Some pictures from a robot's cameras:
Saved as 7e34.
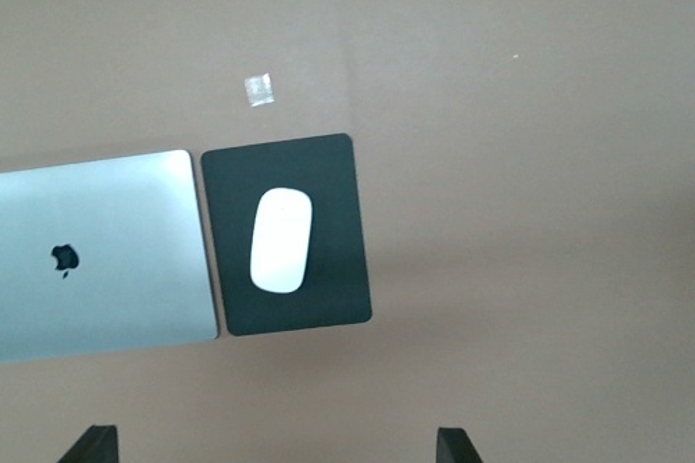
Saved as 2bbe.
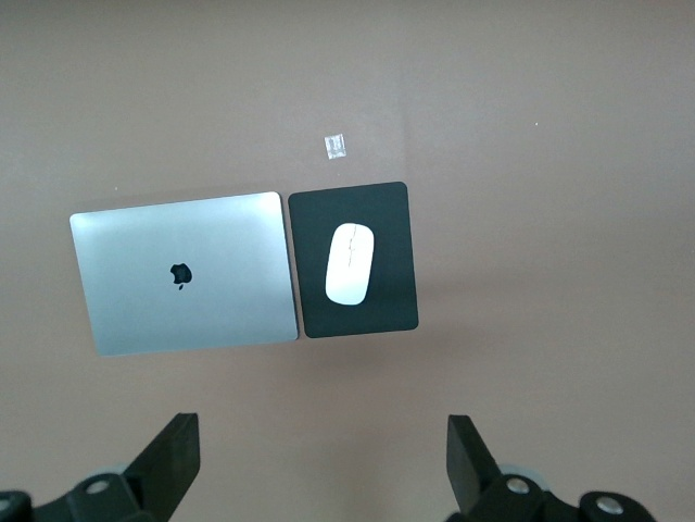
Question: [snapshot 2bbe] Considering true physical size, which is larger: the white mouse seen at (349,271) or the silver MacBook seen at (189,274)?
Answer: silver MacBook

